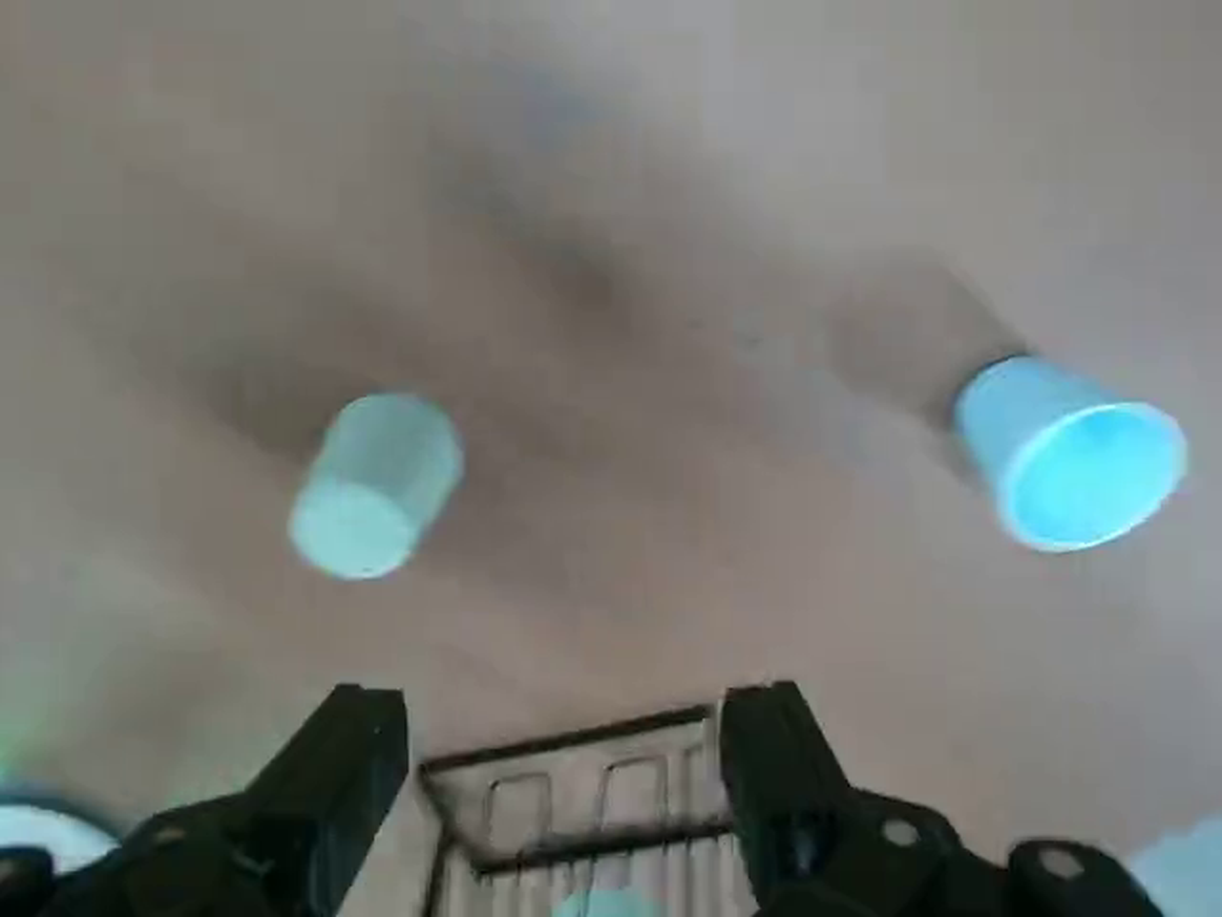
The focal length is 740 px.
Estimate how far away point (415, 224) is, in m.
0.360
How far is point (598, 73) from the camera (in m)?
0.329
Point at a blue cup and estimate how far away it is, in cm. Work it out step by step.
Pixel: (1079, 463)
Edge pixels: (1034, 358), (1120, 534)
Size in pixels = sqrt((1120 - 1034)^2 + (534 - 358)^2) = 196 px
Actual size ≈ 9.7 cm
Distance = focal length * actual size / size in pixels = 740 * 9.7 / 196 = 36.6 cm
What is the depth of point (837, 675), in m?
0.502
